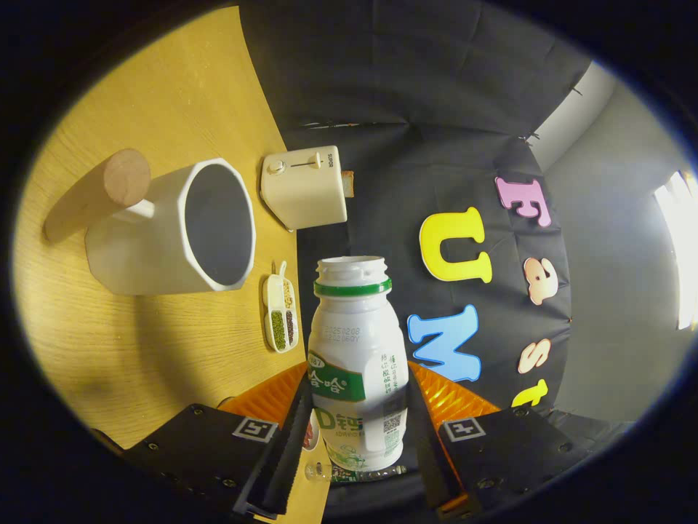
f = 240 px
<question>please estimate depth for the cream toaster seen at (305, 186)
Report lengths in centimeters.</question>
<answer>40 cm</answer>
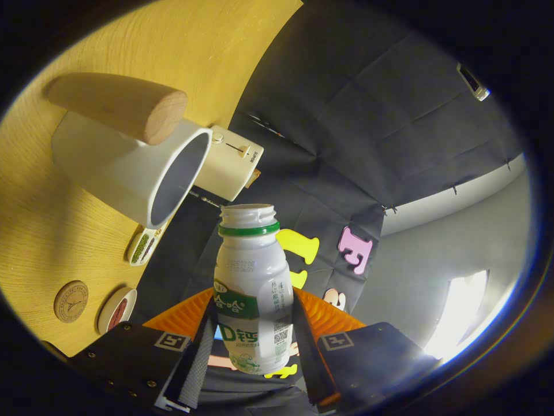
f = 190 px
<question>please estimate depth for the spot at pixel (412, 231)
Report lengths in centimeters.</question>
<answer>153 cm</answer>
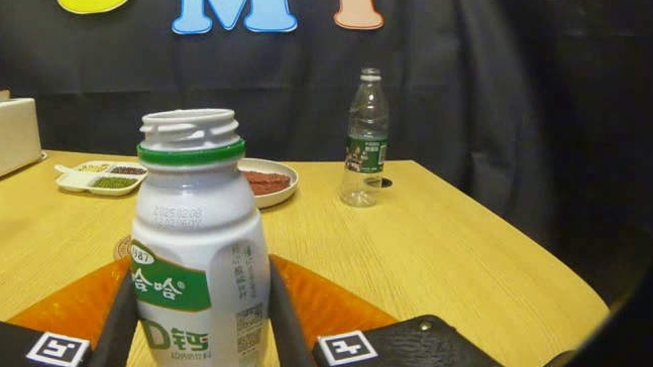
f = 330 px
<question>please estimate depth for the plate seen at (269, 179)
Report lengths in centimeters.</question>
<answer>54 cm</answer>
